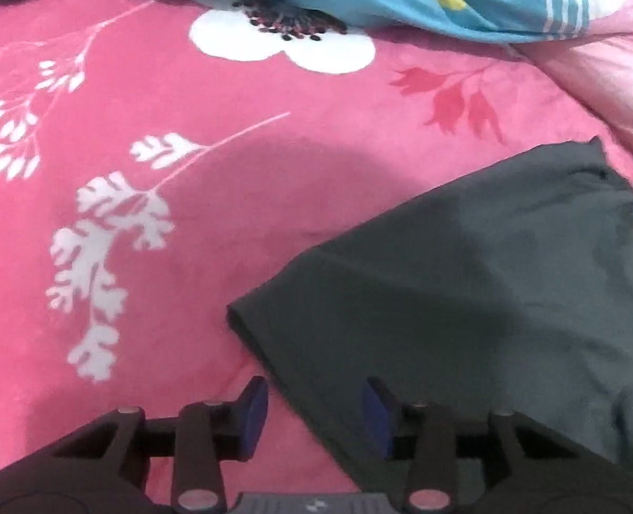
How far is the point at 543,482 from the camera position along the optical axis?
0.06m

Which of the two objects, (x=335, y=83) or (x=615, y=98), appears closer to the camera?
(x=335, y=83)

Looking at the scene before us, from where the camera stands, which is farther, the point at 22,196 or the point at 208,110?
the point at 208,110

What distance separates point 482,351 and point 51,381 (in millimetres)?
269

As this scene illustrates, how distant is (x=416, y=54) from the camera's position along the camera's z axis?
0.38 m

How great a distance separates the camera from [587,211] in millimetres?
346

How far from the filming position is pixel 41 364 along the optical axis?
17.2cm

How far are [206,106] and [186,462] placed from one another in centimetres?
26.9

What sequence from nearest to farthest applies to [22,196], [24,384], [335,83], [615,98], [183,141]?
[24,384] → [22,196] → [183,141] → [335,83] → [615,98]

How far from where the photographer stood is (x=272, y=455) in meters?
0.19

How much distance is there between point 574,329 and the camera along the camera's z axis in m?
0.28

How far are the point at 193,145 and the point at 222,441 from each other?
0.22 metres

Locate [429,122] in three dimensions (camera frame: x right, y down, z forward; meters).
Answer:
(0.104, -0.126, 0.341)

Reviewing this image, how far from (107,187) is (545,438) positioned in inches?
10.26

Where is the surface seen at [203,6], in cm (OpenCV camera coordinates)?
(-11.3, -25.9, 33.0)

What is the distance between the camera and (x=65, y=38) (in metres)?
0.27

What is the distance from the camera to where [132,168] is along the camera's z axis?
0.785 ft

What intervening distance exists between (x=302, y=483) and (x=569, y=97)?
59.7 centimetres

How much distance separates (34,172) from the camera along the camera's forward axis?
214 millimetres

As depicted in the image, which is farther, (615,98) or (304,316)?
(615,98)

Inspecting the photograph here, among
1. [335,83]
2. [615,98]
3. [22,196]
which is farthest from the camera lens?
[615,98]

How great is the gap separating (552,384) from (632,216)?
0.29 metres

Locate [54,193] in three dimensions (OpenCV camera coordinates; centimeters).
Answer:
(-17.0, -4.5, 21.4)
